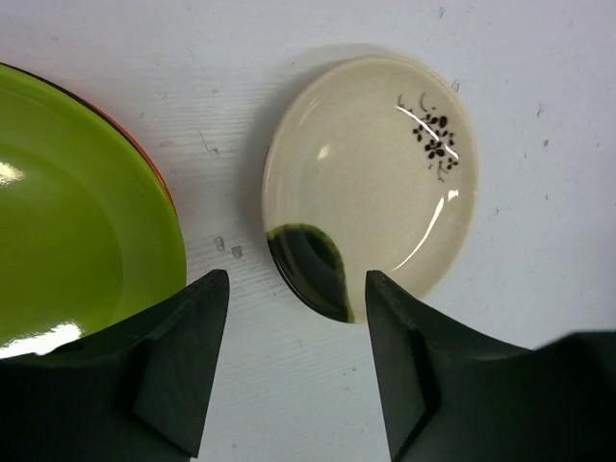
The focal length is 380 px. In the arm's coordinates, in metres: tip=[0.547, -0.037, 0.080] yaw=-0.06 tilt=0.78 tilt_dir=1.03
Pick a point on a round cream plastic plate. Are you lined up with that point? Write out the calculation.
Round cream plastic plate: at (371, 183)
Going straight down, the gripper lands at: (247, 240)
Offset right in the image ~ 0.080 m
Offset up in the image ~ 0.030 m
Image right, in the arm's axes = (cos(yaw), sin(yaw)) = (cos(-0.06), sin(-0.06)) = (0.998, -0.060)
Image up, in the arm's axes = (-sin(yaw), cos(yaw)) = (0.060, 0.998)
Move = offset right * image right + offset up * image up = 0.080 * (0.998, -0.060) + 0.030 * (0.060, 0.998) = (0.082, 0.025) m
Goal = tip + move = (0.547, -0.037) + (0.082, 0.025) = (0.629, -0.012) m
Distance to move = sqrt(0.082**2 + 0.025**2) = 0.086 m
Lined up (within 0.02 m)? 0.086 >= 0.02, so no
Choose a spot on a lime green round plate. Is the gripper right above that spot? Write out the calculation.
Lime green round plate: at (67, 221)
Going straight down, the gripper lands at: (247, 240)
Offset right in the image ~ -0.082 m
Offset up in the image ~ 0.021 m
Image right, in the arm's axes = (cos(yaw), sin(yaw)) = (cos(-0.06), sin(-0.06)) = (0.998, -0.060)
Image up, in the arm's axes = (-sin(yaw), cos(yaw)) = (0.060, 0.998)
Move = offset right * image right + offset up * image up = -0.082 * (0.998, -0.060) + 0.021 * (0.060, 0.998) = (-0.081, 0.026) m
Goal = tip + move = (0.547, -0.037) + (-0.081, 0.026) = (0.466, -0.011) m
Distance to move = sqrt((-0.081)**2 + 0.026**2) = 0.085 m
Lined up (within 0.02 m)? 0.085 >= 0.02, so no
